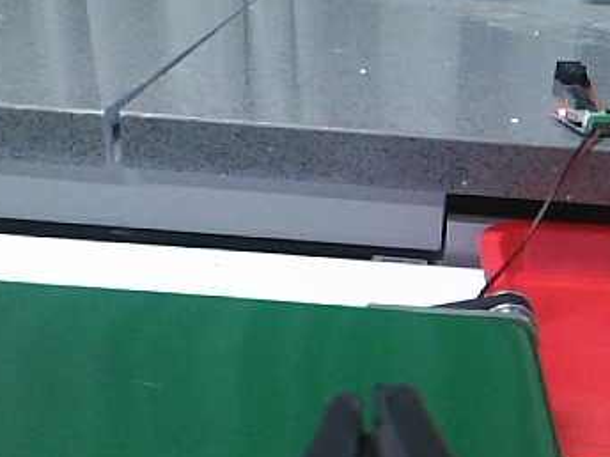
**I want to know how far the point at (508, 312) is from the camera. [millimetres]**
399 millimetres.

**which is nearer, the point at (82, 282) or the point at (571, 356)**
The point at (571, 356).

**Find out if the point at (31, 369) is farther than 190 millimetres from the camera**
Yes.

